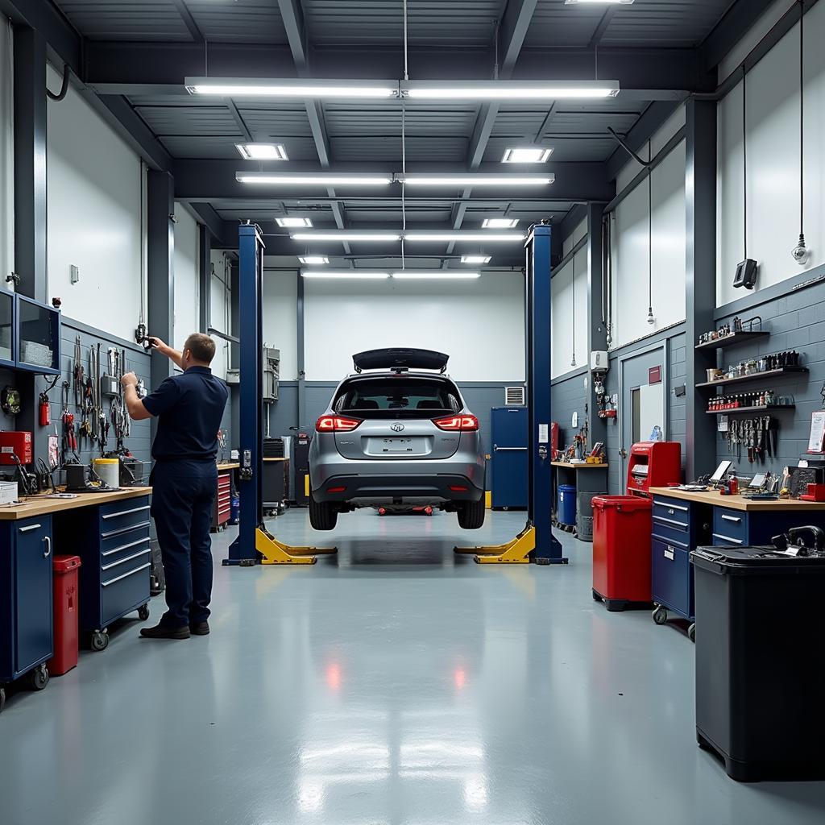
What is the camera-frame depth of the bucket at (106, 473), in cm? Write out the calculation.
Opposite edges: (111, 457), (111, 488)
Real span parallel to the image plane: about 19.2 cm
Span in the image = 488 - 457 = 31 px
Focal length: about 710 px
Depth = focal length * real span / span in the image = 710 * 19.2 / 31 = 439.7 cm
